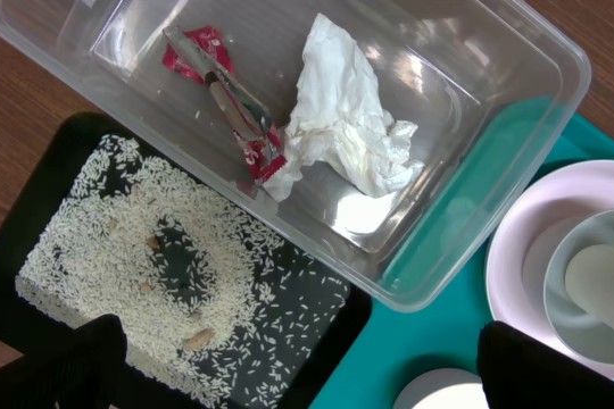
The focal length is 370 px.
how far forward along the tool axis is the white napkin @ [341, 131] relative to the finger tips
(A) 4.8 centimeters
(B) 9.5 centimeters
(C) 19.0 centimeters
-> C
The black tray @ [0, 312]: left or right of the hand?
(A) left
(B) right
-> A
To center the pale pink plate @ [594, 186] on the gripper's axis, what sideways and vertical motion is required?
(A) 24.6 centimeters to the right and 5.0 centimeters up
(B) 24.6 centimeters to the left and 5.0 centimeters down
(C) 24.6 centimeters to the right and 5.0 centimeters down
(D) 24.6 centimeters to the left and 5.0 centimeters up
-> C
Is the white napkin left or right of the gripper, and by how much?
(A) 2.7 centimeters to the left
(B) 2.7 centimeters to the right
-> B
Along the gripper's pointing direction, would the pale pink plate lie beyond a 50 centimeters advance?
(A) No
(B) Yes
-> A
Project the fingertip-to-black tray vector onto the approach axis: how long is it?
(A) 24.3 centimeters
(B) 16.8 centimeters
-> B
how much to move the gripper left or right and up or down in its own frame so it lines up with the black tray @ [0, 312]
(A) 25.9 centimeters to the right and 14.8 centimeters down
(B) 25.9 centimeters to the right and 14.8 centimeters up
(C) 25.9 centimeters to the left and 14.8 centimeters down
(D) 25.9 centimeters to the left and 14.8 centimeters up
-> C
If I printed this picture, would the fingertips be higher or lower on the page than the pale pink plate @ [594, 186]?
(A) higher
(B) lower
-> B
